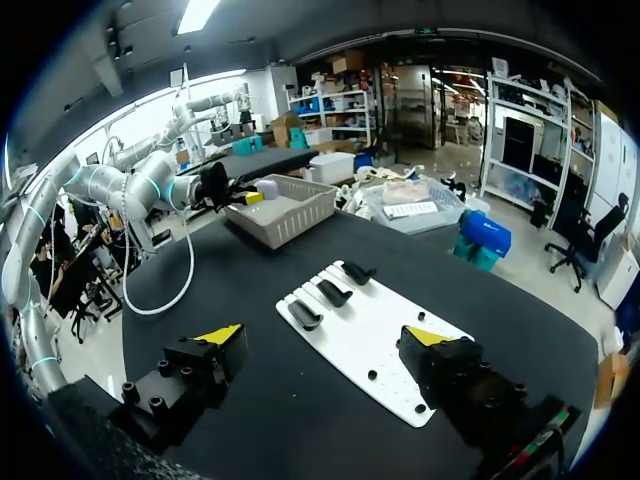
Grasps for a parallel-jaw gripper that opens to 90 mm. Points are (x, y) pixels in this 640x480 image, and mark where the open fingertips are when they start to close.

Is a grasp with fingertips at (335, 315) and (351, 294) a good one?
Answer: Yes

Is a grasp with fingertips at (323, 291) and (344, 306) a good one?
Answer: No

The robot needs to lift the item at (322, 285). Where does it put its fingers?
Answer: [[323, 307], [343, 289]]

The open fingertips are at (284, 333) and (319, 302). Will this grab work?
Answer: Yes

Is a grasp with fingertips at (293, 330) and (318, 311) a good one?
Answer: Yes

